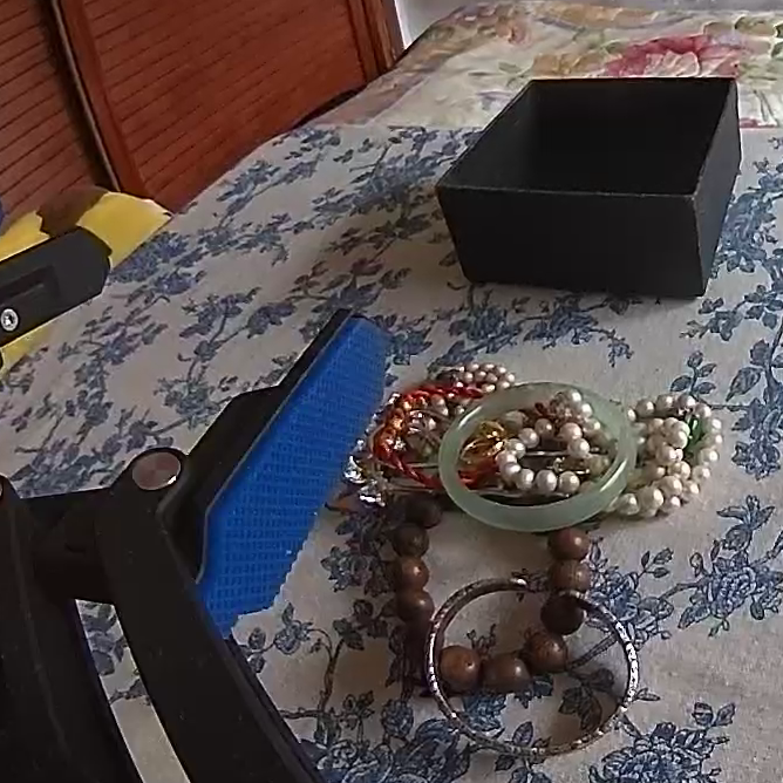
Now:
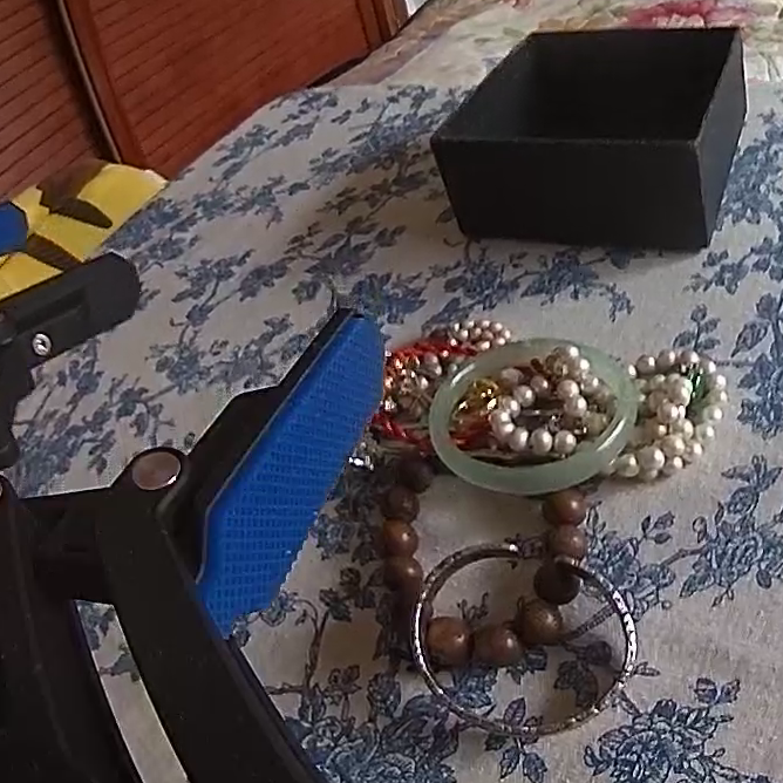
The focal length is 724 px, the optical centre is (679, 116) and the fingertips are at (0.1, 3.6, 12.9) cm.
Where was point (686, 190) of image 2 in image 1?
[683, 240]
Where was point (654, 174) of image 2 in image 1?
[652, 223]
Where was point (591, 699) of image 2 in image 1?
[595, 722]
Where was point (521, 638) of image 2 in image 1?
[528, 666]
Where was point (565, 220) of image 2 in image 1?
[566, 267]
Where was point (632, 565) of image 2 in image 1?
[633, 598]
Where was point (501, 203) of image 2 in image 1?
[503, 249]
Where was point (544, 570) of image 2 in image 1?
[550, 602]
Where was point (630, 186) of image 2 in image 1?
[628, 235]
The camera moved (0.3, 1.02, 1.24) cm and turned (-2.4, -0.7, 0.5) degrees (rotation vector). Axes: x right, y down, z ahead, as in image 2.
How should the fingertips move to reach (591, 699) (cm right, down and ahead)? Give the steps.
Match in image 1: (595, 722)
Lens distortion: too large to triangulate
Depth by eye ≈ 14.6 cm
Right of the camera ≈ -2.4 cm
Down from the camera ≈ 15.6 cm
From the fingertips = (right, down, depth) - fingertips = (-2.4, 15.6, 14.6) - (0.1, 3.6, 12.9) = (-2.5, 12.0, 1.7) cm
Is that point where the fingertips would close? no
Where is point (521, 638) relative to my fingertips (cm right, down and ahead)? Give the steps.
Match in image 1: (528, 666)
Lens distortion: large, but it mostly cancels out here
Without the rotation = (528, 666) rotated by (2.4, 0.7, -0.5) degrees = (546, 620)
Disparity in x = 546 - 521 = 25 px
Pixels from centre = 546 - 679 = -133 px
Depth = (focal length × move right - pixels from centre × move ahead) / disparity = (724 × 0.3 - (-133) × 1.24) / 25 = (217.2 - (-164.92)) / 25 = 382.12 / 25 = 15.3 cm
Right of the camera ≈ -4.2 cm
Down from the camera ≈ 14.0 cm
From the fingertips = (right, down, depth) - fingertips = (-4.2, 14.0, 15.3) - (0.1, 3.6, 12.9) = (-4.3, 10.4, 2.4) cm
Is that point where the fingertips would close? no
